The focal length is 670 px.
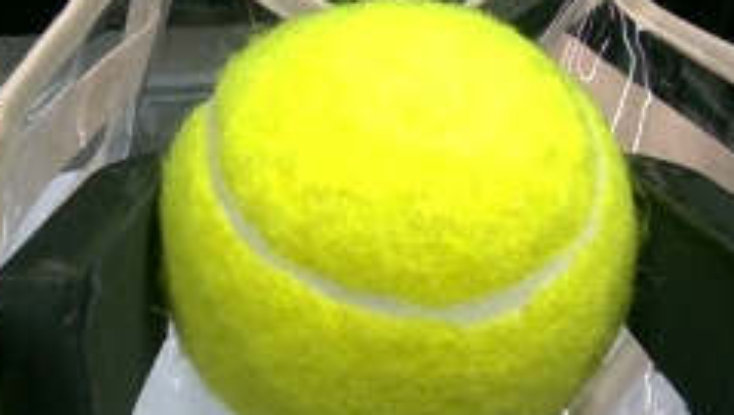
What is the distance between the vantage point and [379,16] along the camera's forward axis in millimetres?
67

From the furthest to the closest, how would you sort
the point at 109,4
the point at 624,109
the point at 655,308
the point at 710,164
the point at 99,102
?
the point at 624,109 > the point at 710,164 > the point at 99,102 > the point at 109,4 > the point at 655,308

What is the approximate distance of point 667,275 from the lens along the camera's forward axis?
3.26 inches

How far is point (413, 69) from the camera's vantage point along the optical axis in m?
0.061

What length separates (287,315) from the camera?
0.195 feet

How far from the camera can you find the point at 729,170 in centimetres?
27.3

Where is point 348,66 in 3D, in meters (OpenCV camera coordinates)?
(-0.002, -0.013, 0.062)

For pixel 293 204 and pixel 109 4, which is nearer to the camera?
pixel 293 204

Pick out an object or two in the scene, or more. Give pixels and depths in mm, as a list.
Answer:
- yellow tennis ball [397,235]: 56 mm

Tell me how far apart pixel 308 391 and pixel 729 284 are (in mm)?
45

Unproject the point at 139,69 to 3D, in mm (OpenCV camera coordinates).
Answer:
(-71, -43, 202)

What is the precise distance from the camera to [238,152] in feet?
0.204

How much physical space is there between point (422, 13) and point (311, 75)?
0.014 meters

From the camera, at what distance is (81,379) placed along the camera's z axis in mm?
64

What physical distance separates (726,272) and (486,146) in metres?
0.033

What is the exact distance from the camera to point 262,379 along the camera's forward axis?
0.064 metres

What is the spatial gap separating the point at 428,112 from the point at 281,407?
0.103 ft

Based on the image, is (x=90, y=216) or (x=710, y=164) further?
(x=710, y=164)
